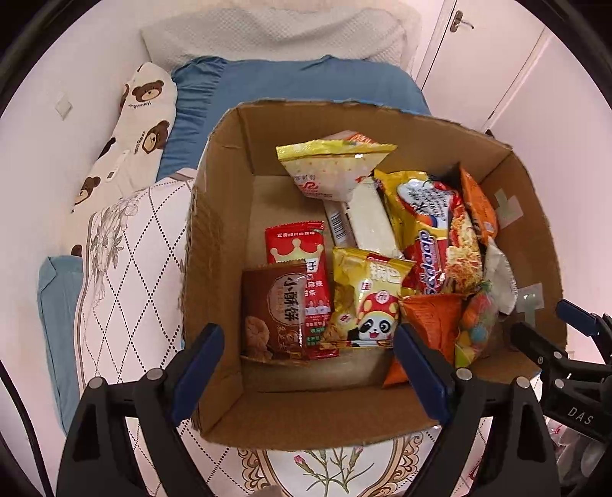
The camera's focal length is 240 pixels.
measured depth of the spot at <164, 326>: 219 millimeters
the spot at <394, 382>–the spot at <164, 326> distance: 243 millimeters
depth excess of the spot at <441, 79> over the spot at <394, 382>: 916 millimeters
